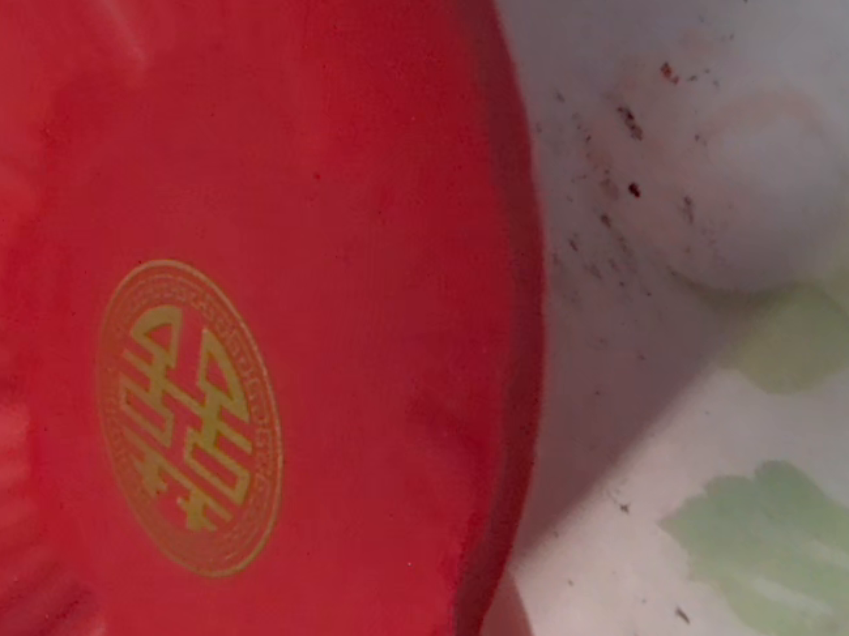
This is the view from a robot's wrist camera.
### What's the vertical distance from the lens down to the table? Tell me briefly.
It's 5.6in up.

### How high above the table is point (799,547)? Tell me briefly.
Its height is 0.0in.

